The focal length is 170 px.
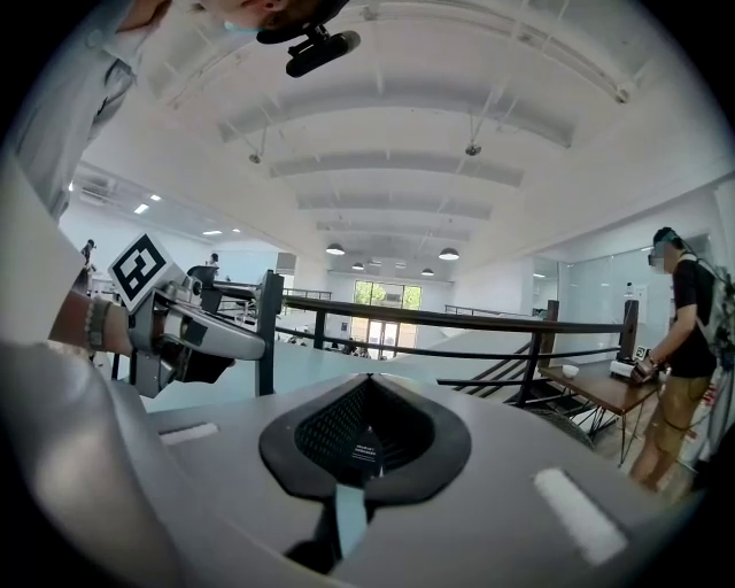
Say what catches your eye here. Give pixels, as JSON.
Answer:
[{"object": "person", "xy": [680, 343]}]

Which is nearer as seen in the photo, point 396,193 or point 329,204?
point 396,193

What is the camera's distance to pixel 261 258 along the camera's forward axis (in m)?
5.471

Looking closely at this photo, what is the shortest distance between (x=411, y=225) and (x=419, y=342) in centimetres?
468.9

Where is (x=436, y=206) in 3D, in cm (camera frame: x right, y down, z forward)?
(187.6, -229.0, 429.2)

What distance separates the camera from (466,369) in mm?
2167

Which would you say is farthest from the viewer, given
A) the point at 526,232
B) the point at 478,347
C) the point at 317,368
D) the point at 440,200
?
the point at 440,200

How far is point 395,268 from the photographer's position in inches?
245.70

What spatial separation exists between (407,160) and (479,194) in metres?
1.936

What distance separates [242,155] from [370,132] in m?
2.603

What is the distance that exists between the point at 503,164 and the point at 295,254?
6124 mm

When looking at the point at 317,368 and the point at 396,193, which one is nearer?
the point at 317,368

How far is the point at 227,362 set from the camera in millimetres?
151

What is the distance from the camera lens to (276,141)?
8.193ft

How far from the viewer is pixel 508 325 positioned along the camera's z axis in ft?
2.794

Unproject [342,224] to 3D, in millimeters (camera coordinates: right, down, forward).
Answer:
(-861, -2217, 5632)

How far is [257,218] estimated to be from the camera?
3962mm

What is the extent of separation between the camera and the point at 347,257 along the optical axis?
6396mm
